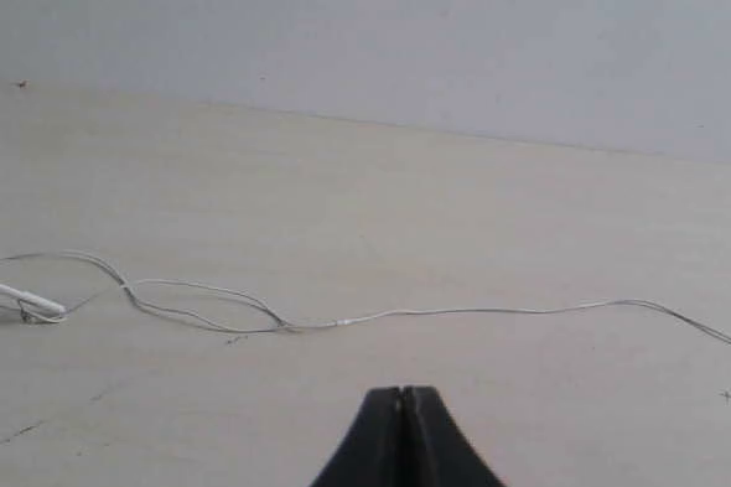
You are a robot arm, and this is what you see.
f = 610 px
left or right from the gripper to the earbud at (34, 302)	left
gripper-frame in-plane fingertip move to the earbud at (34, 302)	222 mm left, 79 mm down
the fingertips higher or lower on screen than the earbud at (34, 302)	lower
